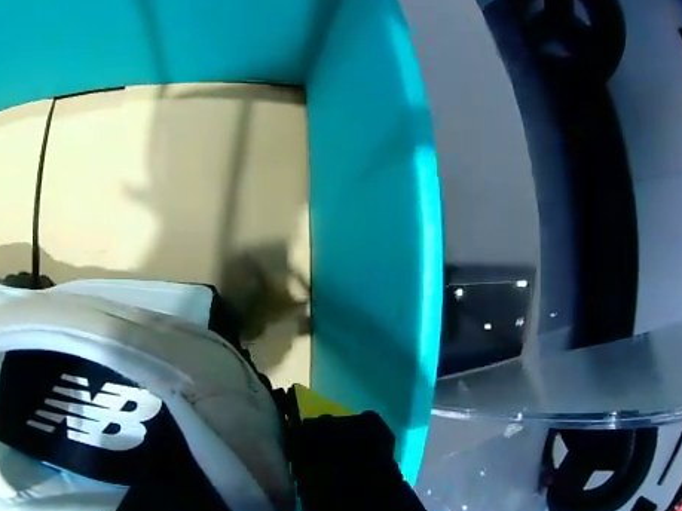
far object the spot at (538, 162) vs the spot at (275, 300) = the spot at (538, 162)
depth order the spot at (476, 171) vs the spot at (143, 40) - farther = the spot at (476, 171)
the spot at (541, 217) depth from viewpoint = 33.6 cm
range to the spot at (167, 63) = 16.7 cm
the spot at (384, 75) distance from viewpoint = 11.3 cm
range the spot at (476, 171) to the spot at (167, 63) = 29.0 cm
